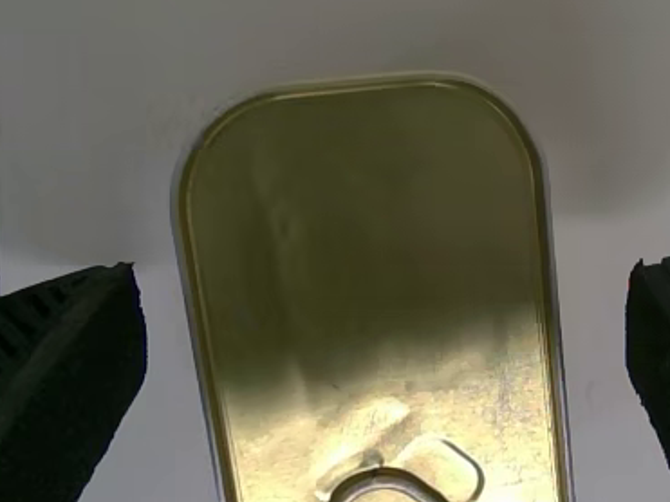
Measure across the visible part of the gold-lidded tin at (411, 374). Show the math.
Real span: about 5.6 cm
Edge pixels: (204, 392), (559, 362)
Apparent span = sqrt((559 - 204)^2 + (392 - 362)^2) = 356 px
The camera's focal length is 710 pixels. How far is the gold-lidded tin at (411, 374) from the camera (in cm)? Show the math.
Depth = focal length * real span / apparent span = 710 * 5.6 / 356 = 11.2 cm
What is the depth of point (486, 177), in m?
0.11
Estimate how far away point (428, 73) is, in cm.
15.2
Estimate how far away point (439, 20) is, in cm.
15.1
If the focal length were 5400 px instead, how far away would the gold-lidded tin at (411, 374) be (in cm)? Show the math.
Depth = focal length * real span / apparent span = 5400 * 5.6 / 356 = 84.9 cm
